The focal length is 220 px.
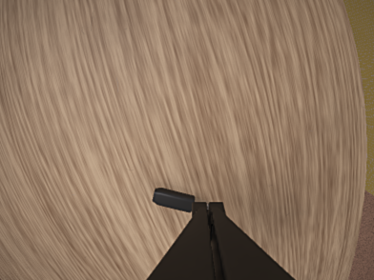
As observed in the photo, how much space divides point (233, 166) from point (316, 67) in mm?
127

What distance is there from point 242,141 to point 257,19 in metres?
0.112

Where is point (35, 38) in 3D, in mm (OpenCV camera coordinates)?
(-157, -106, 170)

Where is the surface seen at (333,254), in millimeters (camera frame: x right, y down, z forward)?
(206, 161, 228)

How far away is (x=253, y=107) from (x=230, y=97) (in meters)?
0.023

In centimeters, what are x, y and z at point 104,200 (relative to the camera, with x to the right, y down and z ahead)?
(-8.6, 6.2, 20.9)

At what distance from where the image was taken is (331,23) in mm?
162

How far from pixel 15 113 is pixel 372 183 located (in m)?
0.829

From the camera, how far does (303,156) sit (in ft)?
0.638

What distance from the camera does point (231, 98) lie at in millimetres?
183

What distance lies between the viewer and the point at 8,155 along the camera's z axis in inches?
7.88

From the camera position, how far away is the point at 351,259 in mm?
232

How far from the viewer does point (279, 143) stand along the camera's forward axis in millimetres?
192

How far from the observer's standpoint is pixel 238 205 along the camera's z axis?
0.208 metres

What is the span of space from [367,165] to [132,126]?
682mm

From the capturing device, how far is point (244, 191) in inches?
8.03

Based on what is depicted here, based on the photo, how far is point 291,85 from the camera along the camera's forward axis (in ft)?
0.587

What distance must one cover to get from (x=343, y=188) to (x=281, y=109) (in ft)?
0.423
